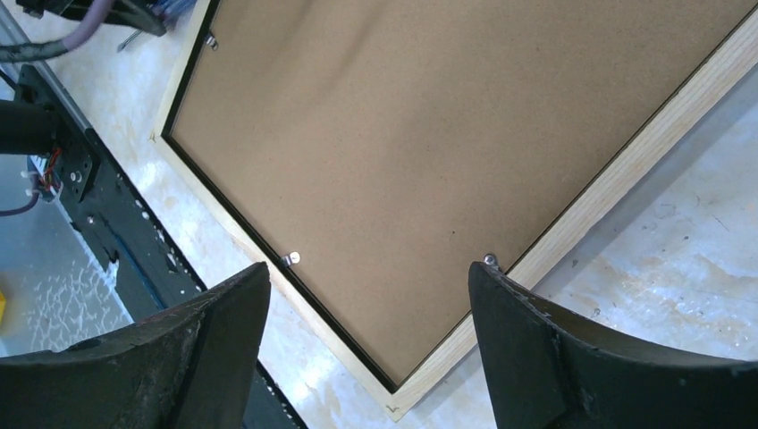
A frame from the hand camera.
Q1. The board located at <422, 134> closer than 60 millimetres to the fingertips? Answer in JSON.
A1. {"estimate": false}

